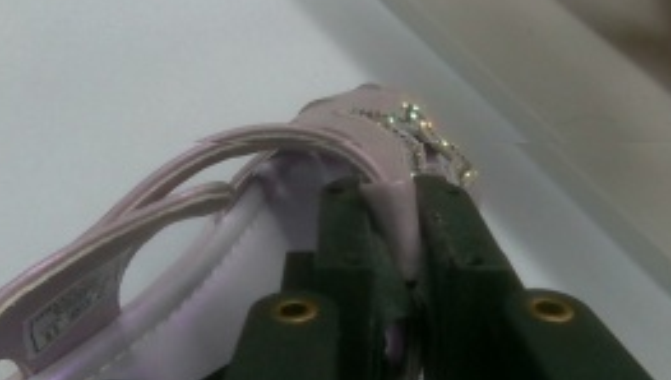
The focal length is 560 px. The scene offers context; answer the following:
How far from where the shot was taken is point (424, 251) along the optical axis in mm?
92

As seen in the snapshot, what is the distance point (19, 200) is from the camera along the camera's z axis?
0.579 feet

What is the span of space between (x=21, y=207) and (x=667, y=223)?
24.4 centimetres

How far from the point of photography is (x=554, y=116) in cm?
25.6

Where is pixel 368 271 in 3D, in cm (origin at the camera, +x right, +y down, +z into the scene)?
(0.5, 1.1, 7.7)

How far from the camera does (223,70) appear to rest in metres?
0.233

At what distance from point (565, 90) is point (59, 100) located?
0.737ft

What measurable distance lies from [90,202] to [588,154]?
204 millimetres

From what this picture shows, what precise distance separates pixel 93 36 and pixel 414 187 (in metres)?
0.173

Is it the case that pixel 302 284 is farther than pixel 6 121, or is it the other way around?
pixel 6 121

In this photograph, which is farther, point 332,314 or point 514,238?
point 514,238

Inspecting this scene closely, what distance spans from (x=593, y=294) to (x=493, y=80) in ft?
0.350

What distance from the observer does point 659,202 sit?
0.777 feet

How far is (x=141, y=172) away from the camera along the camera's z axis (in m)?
0.193

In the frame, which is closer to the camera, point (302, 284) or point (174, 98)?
point (302, 284)

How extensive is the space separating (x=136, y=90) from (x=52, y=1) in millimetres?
62

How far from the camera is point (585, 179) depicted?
236mm

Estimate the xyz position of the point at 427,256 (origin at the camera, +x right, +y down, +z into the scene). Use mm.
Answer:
(15, 11, 90)

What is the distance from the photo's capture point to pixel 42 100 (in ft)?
0.659

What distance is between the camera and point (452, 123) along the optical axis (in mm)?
246

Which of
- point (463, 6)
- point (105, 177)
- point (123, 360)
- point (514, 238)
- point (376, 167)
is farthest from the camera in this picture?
point (463, 6)

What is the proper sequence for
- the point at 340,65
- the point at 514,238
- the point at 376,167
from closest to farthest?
the point at 376,167 → the point at 514,238 → the point at 340,65

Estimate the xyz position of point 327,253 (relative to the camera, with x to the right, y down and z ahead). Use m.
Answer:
(-0.001, 0.009, 0.081)
